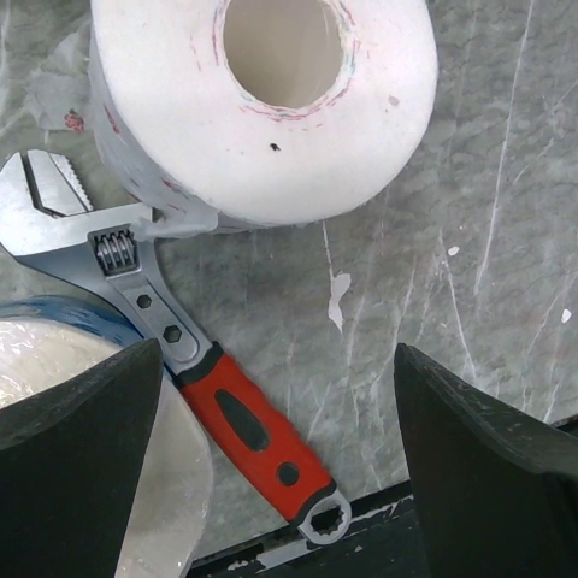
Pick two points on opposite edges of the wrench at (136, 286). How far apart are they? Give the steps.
Actual size ≈ 21.3 cm
Opposite edges: (7, 162), (320, 462)
Apparent size = √((320 − 7)² + (462 − 162)²) = 434 px
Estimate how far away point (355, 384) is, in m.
0.305
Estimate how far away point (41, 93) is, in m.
0.236
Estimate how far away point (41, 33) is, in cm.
23.5
